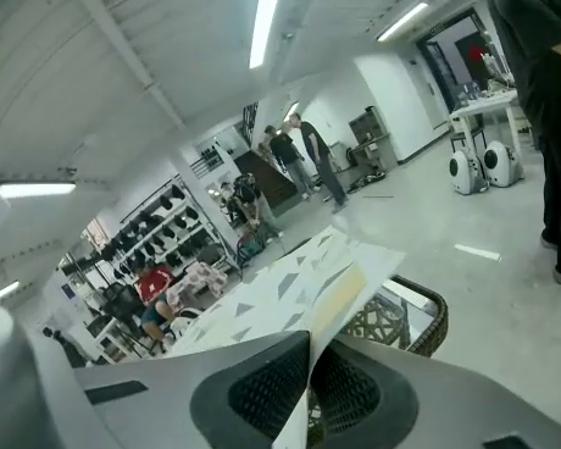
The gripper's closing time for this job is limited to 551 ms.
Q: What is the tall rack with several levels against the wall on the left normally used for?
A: It is normally used for storing and organising items.
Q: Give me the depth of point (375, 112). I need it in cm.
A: 309
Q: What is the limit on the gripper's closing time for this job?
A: 551 ms.
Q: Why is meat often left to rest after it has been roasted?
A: Resting allows the juices to redistribute, so that the meat stays moist when it is carved.
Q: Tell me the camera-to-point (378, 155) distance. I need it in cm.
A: 332
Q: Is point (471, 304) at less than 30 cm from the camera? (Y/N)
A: N
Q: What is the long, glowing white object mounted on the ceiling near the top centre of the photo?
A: It is a tubular ceiling light.
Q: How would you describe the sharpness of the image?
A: The image is rather soft, and fine details in the background are indistinct.
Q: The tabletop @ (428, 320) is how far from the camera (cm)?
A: 20
